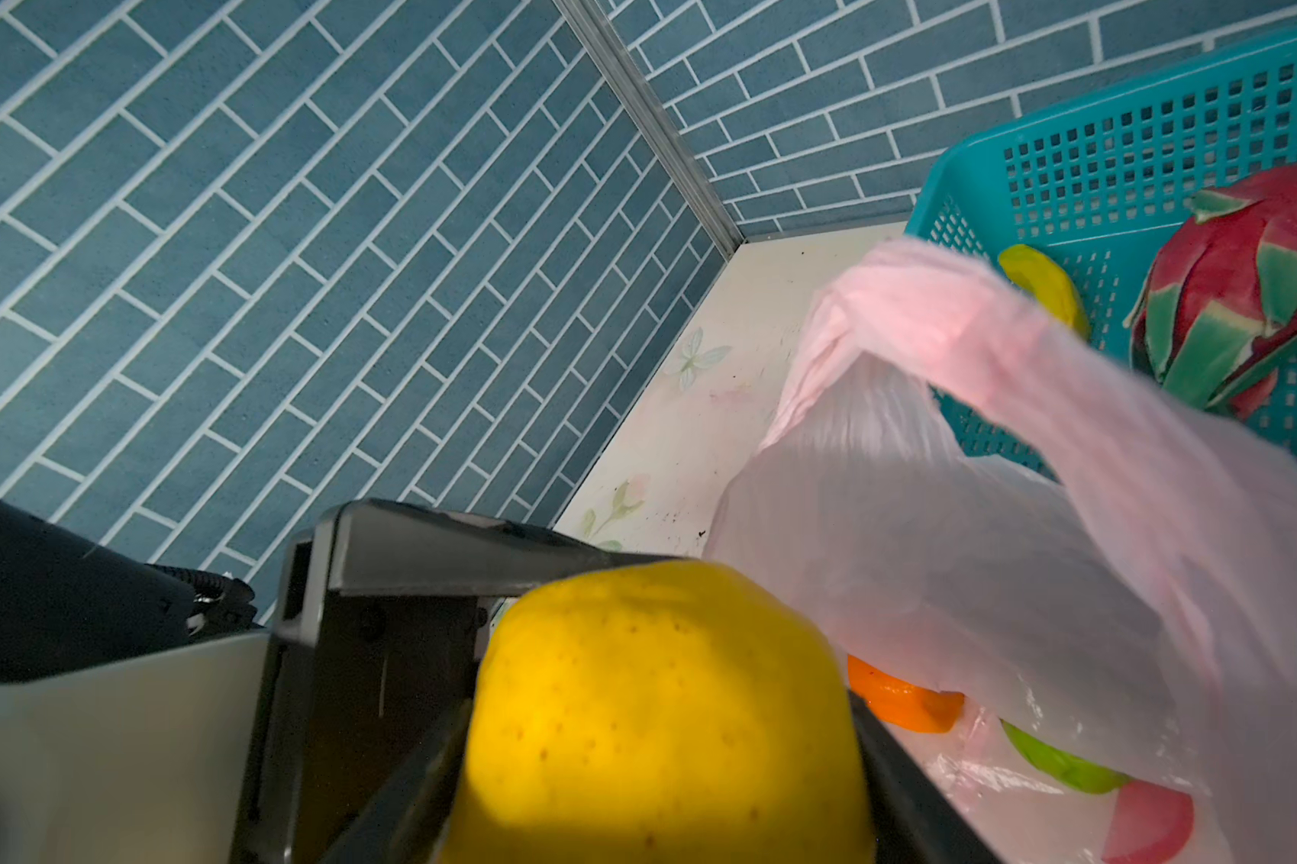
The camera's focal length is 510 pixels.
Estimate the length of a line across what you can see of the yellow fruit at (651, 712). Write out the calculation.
True span ≈ 5.4 cm
Edge pixels: (473, 712), (850, 712)
Span in pixels = 850 - 473 = 377 px
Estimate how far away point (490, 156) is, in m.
0.66
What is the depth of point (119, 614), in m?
0.13
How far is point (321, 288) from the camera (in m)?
0.58
